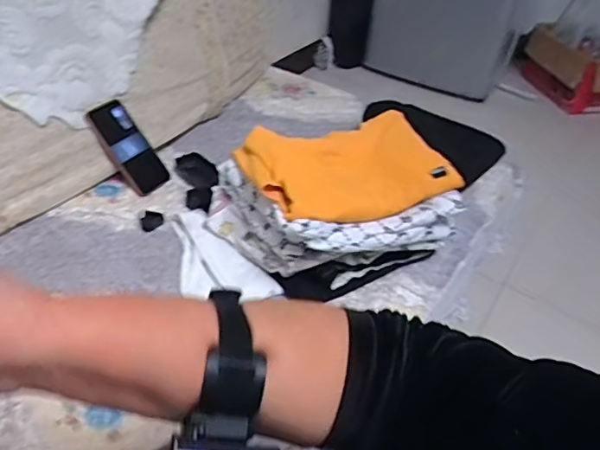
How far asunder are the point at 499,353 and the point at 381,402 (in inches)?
3.06

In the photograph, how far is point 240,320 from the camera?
1.038 ft

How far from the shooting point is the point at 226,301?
330 mm

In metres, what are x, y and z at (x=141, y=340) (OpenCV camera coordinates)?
(-0.085, 0.062, 0.285)

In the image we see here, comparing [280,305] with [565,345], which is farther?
[565,345]

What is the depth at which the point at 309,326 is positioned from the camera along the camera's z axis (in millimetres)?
325

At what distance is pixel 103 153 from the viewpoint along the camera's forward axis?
846mm

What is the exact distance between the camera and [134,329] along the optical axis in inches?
11.22

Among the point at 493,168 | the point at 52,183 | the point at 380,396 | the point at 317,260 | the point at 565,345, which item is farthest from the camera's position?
the point at 565,345

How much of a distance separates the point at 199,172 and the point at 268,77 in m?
0.339

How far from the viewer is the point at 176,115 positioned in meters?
0.951

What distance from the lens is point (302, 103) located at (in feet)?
3.557

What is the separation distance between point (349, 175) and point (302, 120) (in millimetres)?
348

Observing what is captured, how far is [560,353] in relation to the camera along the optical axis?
4.951ft

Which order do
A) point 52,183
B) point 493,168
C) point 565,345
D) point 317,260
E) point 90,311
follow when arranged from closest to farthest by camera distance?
1. point 90,311
2. point 317,260
3. point 52,183
4. point 493,168
5. point 565,345

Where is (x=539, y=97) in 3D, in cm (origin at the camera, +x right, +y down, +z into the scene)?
(81.2, -43.3, 181.7)

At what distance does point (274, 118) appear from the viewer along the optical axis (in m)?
1.059

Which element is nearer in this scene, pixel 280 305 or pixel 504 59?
pixel 280 305

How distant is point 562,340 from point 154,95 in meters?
1.241

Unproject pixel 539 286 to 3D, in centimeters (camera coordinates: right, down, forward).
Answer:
(59.0, 15.3, 132.0)

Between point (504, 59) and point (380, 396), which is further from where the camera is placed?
point (504, 59)

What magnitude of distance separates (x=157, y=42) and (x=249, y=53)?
0.632 ft

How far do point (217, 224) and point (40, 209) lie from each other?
26.6 centimetres
